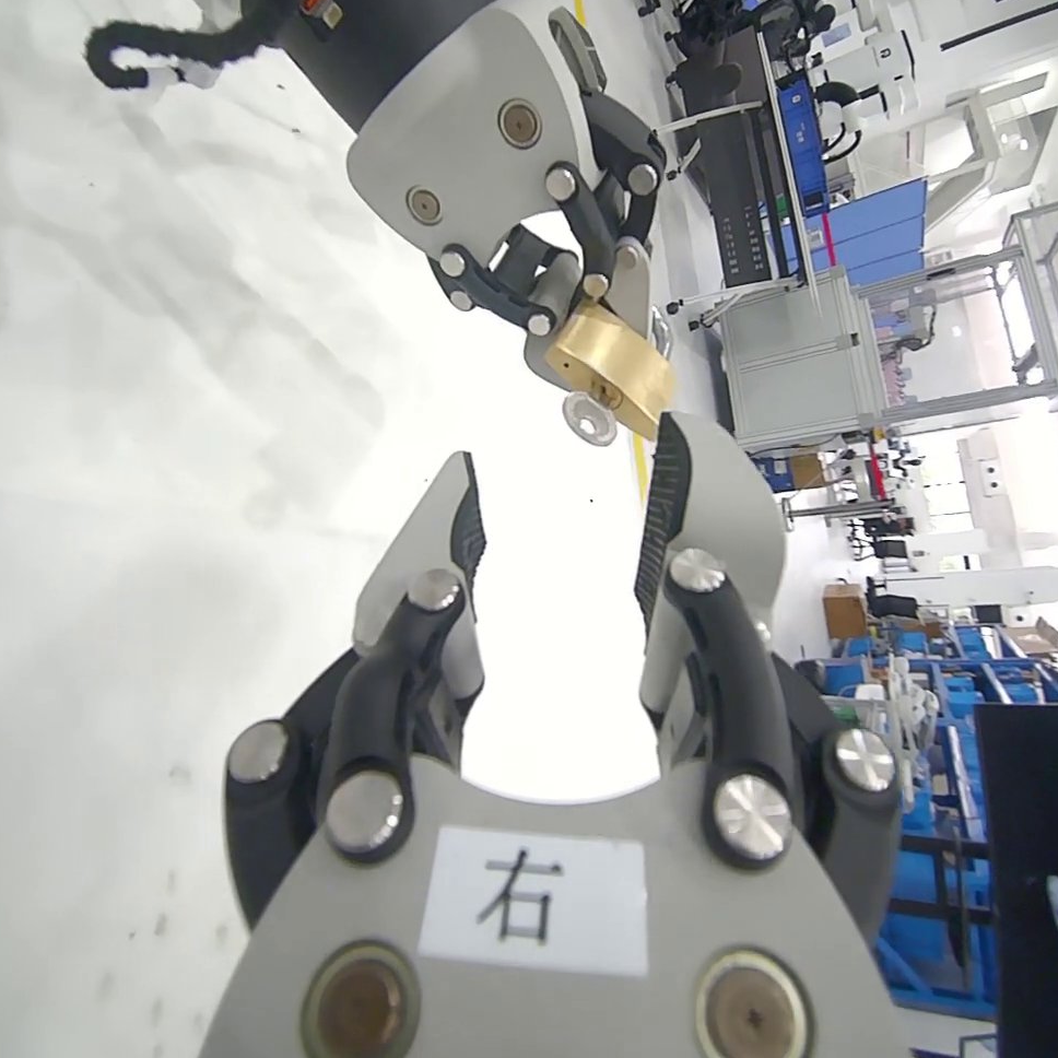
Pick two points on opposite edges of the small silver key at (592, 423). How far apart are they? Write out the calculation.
Actual size ≈ 2.4 cm
Endpoints: (563, 401), (613, 438)
Apparent size = √((613 − 563)² + (438 − 401)²) = 62 px
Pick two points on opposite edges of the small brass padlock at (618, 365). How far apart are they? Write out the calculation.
Actual size ≈ 2.8 cm
Endpoints: (595, 399), (641, 334)
Apparent size = √((641 − 595)² + (399 − 334)²) = 80 px
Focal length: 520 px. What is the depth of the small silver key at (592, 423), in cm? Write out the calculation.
Distance from the camera = focal length × actual size / apparent size = 520 × 2.4 / 62 = 20.1 cm
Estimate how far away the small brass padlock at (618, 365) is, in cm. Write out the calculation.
Distance from the camera = focal length × actual size / apparent size = 520 × 2.8 / 80 = 18.2 cm
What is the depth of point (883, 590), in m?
5.633
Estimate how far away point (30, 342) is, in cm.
16.8
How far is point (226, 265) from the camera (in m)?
0.229
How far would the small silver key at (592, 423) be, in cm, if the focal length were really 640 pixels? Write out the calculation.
Distance from the camera = focal length × actual size / apparent size = 640 × 2.4 / 62 = 24.8 cm
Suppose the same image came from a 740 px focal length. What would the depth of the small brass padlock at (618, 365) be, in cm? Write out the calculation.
Distance from the camera = focal length × actual size / apparent size = 740 × 2.8 / 80 = 25.9 cm
